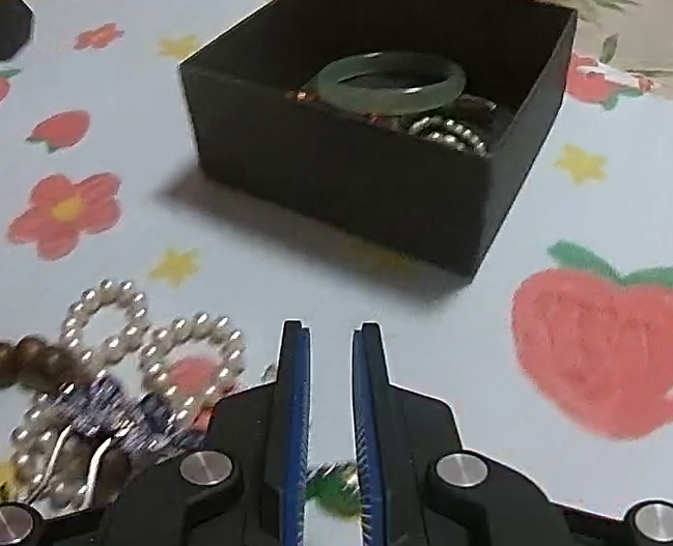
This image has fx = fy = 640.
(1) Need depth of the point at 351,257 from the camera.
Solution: 0.242 m.
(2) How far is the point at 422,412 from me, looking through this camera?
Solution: 0.099 m.
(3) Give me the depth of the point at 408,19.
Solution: 0.304 m.
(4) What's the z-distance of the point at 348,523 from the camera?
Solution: 0.173 m.
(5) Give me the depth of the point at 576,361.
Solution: 0.205 m.
